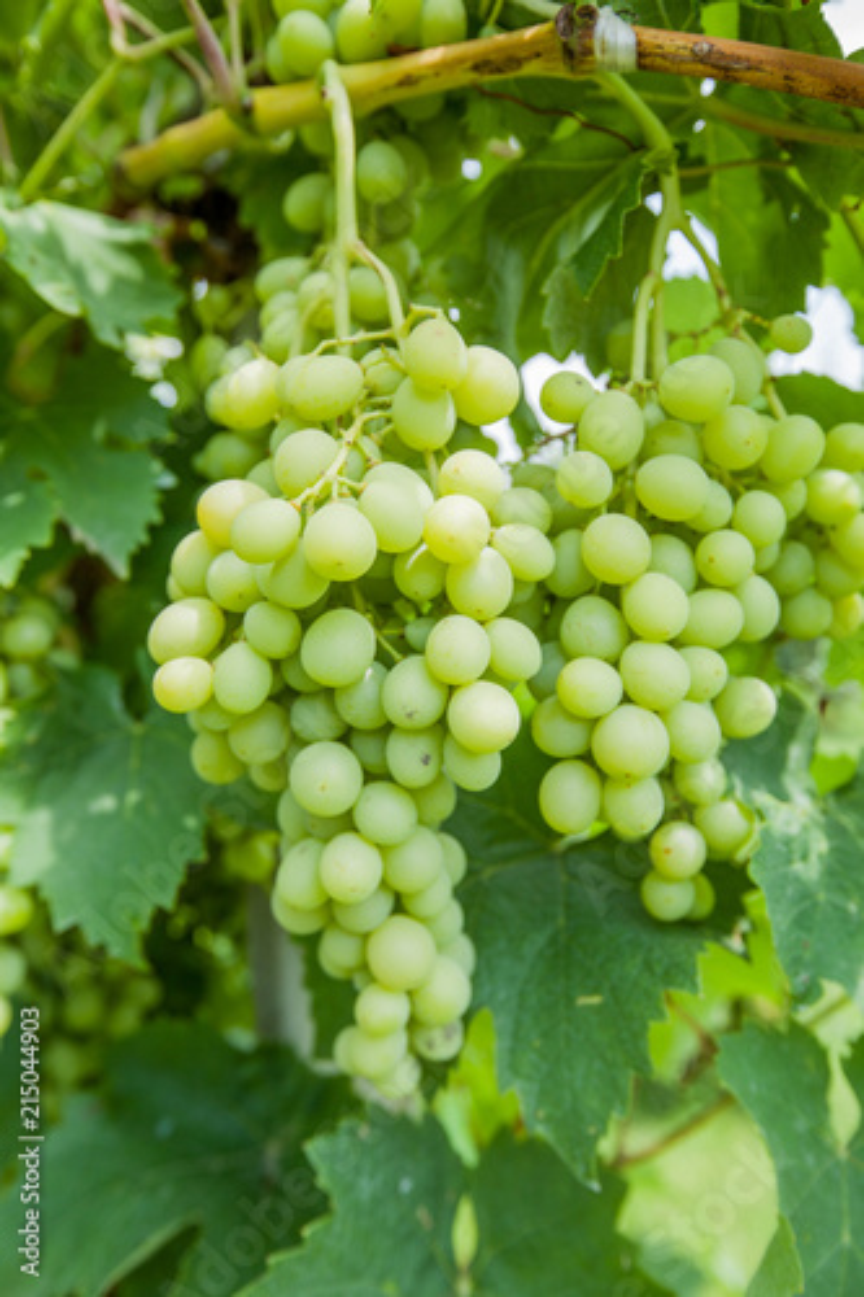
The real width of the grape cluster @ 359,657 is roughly 3 inches.
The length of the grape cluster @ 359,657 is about 7 inches.
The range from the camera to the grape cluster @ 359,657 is 15 inches.
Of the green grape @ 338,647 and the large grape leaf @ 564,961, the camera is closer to the green grape.
